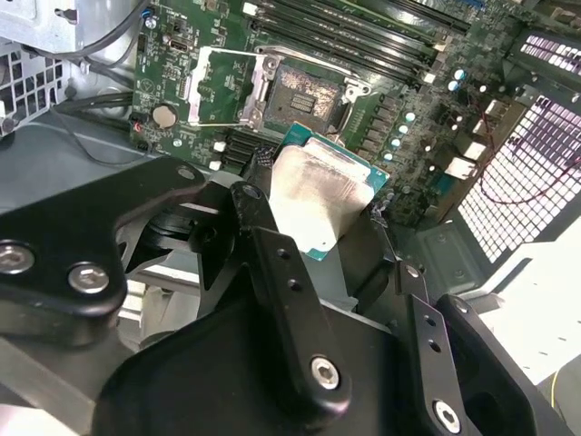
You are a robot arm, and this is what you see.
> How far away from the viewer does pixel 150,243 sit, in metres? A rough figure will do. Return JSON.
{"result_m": 0.10}
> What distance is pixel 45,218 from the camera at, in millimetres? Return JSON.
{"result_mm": 67}
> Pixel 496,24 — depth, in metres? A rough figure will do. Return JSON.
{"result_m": 0.27}
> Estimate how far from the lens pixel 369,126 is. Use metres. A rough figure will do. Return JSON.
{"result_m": 0.32}
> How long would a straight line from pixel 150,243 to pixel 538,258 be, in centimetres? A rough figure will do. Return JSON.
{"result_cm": 25}
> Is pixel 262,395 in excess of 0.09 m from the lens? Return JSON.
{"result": false}
